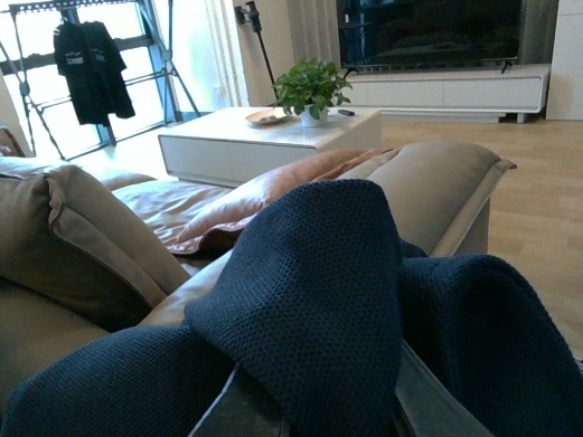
i need the depth for the clothes at (x=302, y=285)
(in mm) Tell me briefly.
The depth is 72 mm.
The spot at pixel (x=43, y=297) vs the spot at pixel (x=395, y=344), which is nearer the lens? Tell me briefly.
It looks like the spot at pixel (x=395, y=344) is nearer.
Find the distance between the sofa cushions at (x=35, y=218) and the camera. (in mm) Tell me briefly.
Roughly 516 mm.
